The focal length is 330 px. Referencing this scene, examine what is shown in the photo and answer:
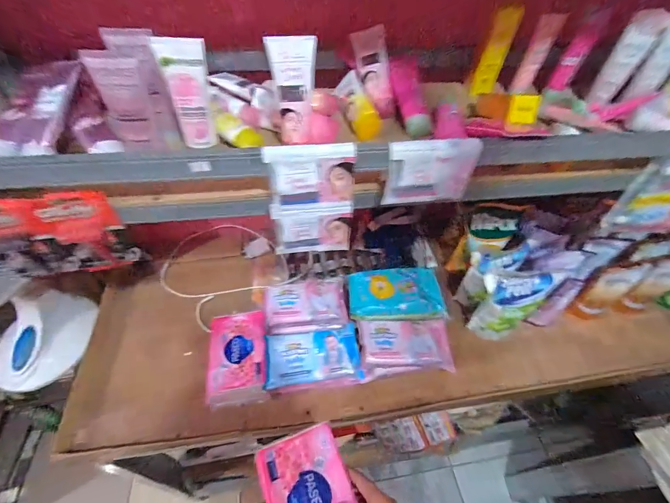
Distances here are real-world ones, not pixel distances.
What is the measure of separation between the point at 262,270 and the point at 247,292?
0.240 ft

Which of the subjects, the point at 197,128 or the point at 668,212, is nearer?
the point at 197,128

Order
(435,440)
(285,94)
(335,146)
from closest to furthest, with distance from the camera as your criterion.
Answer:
(335,146) < (285,94) < (435,440)

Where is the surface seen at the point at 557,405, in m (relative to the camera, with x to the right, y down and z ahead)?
(0.716, 0.495, 1.056)

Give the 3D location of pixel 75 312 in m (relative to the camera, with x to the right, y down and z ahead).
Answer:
(-0.710, 0.166, 0.900)

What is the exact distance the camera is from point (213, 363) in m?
0.61

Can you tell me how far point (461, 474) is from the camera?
120.1cm

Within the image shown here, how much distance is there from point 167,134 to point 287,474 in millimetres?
521

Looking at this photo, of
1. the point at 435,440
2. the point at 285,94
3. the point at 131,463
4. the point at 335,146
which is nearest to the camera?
the point at 335,146

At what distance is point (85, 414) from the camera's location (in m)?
0.64

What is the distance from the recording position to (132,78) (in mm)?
381

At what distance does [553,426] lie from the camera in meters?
1.06

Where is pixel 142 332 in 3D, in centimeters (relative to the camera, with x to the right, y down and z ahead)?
(-43.6, 18.3, 74.3)

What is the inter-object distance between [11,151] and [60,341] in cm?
64.3

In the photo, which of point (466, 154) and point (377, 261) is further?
point (377, 261)

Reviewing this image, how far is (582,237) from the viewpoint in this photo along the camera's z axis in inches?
29.41

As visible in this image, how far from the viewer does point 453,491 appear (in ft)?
3.90

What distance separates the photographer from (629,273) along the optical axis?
2.337 ft

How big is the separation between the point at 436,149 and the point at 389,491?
1.28 metres

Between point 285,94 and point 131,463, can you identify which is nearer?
point 285,94

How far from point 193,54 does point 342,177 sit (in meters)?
0.23

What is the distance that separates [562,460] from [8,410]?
71.51 inches

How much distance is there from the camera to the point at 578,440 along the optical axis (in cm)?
100.9
